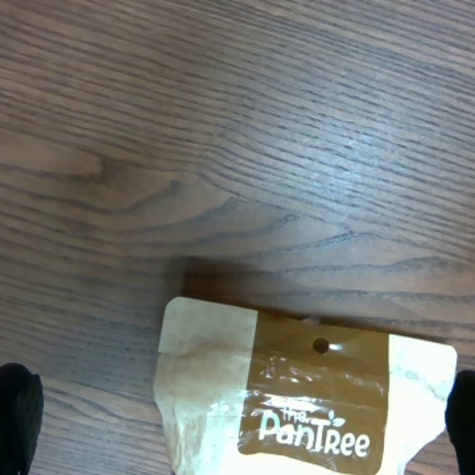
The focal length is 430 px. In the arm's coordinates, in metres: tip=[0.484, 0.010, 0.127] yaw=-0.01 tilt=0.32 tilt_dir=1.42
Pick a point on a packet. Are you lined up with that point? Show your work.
Packet: pixel (292, 396)
Where the gripper would land: (226, 268)
Offset right in the picture ≈ 0.030 m
Offset up in the picture ≈ -0.052 m
Picture right, in the arm's axes = (cos(yaw), sin(yaw)) = (cos(-0.01), sin(-0.01)) = (1.000, -0.010)
Picture up, in the arm's axes = (-sin(yaw), cos(yaw)) = (0.010, 1.000)
Move = offset right × picture right + offset up × picture up = 0.030 × (1.000, -0.010) + (-0.052) × (0.010, 1.000) = (0.029, -0.052) m
New position = tip + move = (0.484, 0.010) + (0.029, -0.052) = (0.513, -0.042) m
Distance to move = √(0.029² + (-0.052)²) = 0.060 m
Lined up (within 0.02 m)? 0.060 ≥ 0.02, so no
